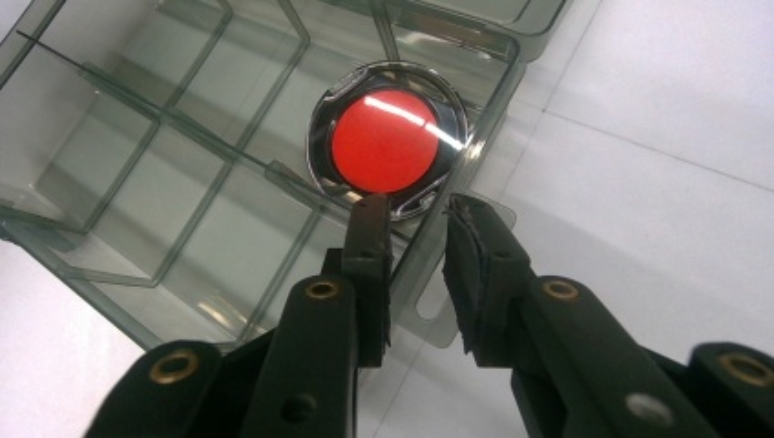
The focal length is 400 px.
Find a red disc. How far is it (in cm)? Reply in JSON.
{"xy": [386, 146], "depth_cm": 14.4}
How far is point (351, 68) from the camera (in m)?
0.17
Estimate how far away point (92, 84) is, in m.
0.20
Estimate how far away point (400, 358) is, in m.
0.14
